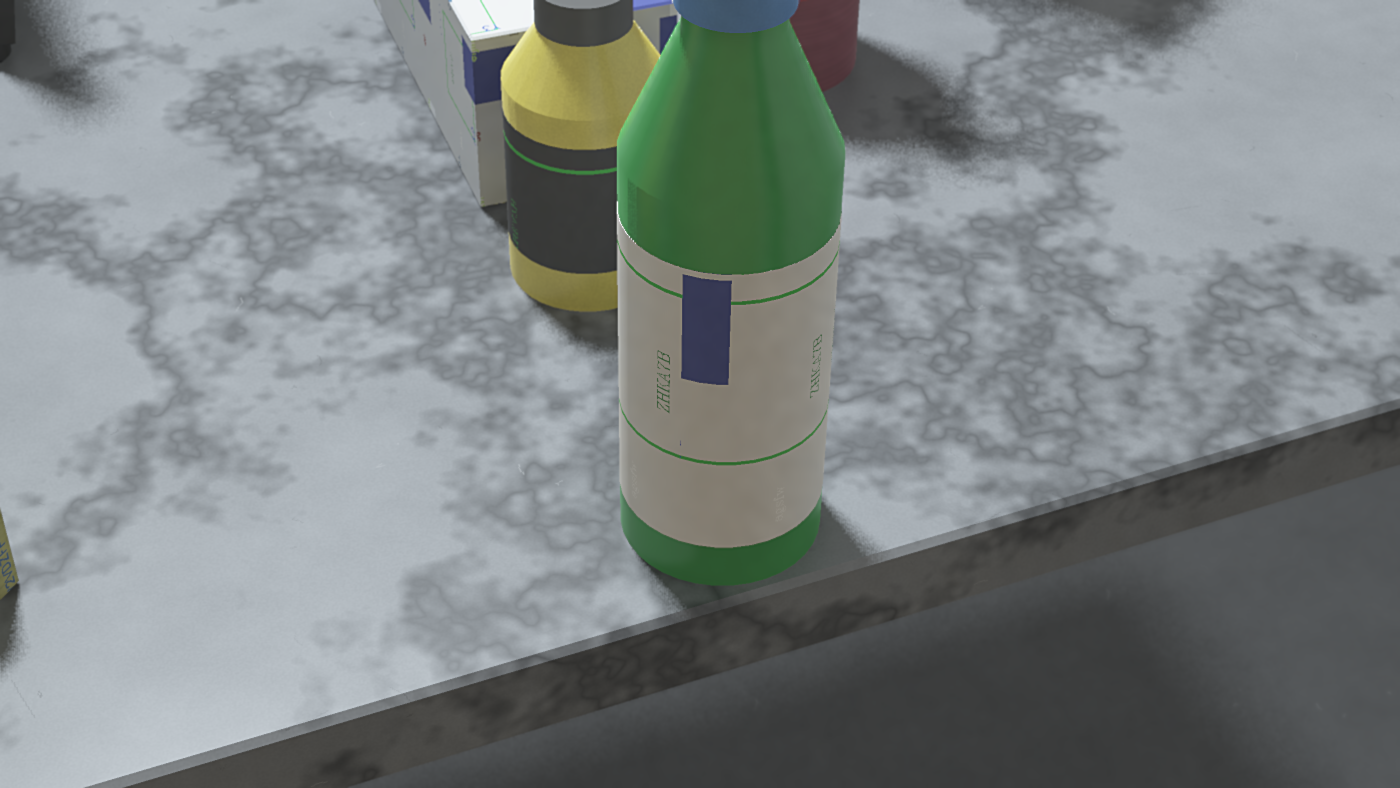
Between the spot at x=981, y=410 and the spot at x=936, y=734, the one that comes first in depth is the spot at x=981, y=410.
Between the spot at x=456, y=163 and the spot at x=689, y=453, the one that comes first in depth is the spot at x=689, y=453.
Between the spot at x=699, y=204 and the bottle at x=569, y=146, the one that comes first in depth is the spot at x=699, y=204.
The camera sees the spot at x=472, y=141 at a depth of 75.0 cm.
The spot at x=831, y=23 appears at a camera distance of 80.1 cm.
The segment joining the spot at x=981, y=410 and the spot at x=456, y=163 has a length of 21.1 cm.
